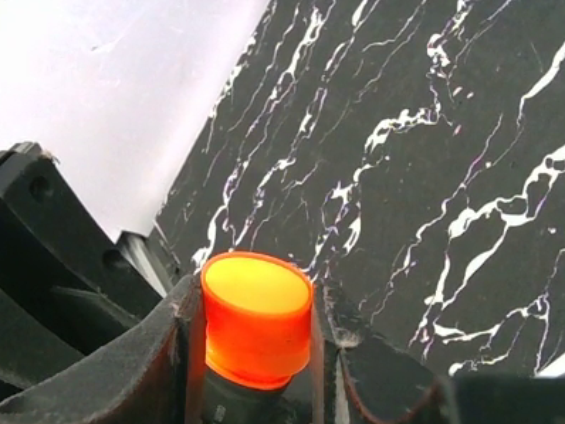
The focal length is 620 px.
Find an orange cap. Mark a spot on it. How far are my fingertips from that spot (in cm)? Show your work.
Where the fingertips would meet: pixel (259, 292), depth ≈ 14.9 cm
Orange cap: pixel (254, 287), depth ≈ 13.6 cm
Ahead = object depth - fingertip depth = 13.6 - 14.9 = -1.3 cm
Right of the fingertips ≈ 0.0 cm
Down from the fingertips ≈ -0.3 cm
Straight-line distance = √(ahead² + right² + down²) = √((-1.3)² + 0.0² + (-0.3)²) = 1.3 cm
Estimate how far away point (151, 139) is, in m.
0.664
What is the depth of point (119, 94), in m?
0.626
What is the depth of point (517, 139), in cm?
35.5
